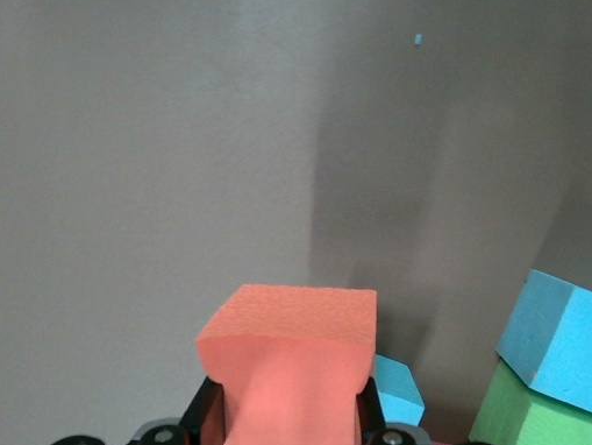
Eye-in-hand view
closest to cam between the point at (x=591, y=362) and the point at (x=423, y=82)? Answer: point at (x=591, y=362)
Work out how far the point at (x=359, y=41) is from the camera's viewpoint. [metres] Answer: 0.275
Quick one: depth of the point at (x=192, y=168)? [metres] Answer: 0.290
